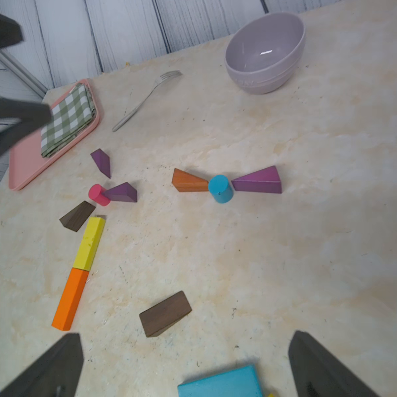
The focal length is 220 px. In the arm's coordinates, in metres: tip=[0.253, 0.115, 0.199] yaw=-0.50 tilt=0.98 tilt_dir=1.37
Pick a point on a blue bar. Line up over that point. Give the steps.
Blue bar: pixel (220, 383)
Spot straight below the gripper: (254, 332)
Gap right in the picture ≈ -0.038 m
Gap up in the picture ≈ -0.046 m
Picture right, in the arm's axes = (cos(yaw), sin(yaw)) = (cos(-0.50), sin(-0.50)) = (0.878, -0.479)
Picture up, in the arm's axes = (-sin(yaw), cos(yaw)) = (0.479, 0.878)
Move = gap right * picture right + gap up * picture up = -0.038 * (0.878, -0.479) + (-0.046) * (0.479, 0.878) = (-0.055, -0.022) m
New position = tip + move = (0.253, 0.115) + (-0.055, -0.022) = (0.198, 0.093) m
Length of the move = sqrt((-0.055)^2 + (-0.022)^2) = 0.059 m
Lined up before the move (within 0.02 m)? 0.059 >= 0.02, so no
